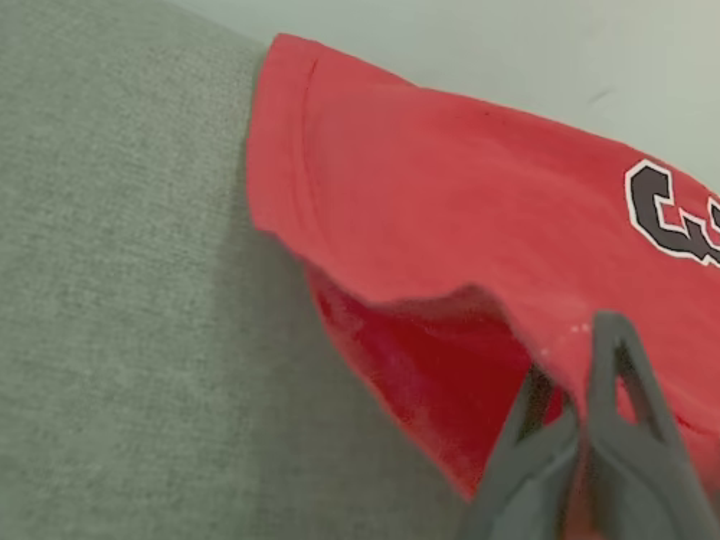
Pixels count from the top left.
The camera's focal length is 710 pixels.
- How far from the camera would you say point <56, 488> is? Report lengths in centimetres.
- About 13.3 centimetres
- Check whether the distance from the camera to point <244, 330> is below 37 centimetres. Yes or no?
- Yes
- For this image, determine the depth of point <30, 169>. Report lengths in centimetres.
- About 19.0 centimetres
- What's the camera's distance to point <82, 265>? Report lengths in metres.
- About 0.173 metres
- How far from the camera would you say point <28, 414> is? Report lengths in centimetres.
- About 14.1 centimetres
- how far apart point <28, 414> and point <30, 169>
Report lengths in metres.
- About 0.070 metres
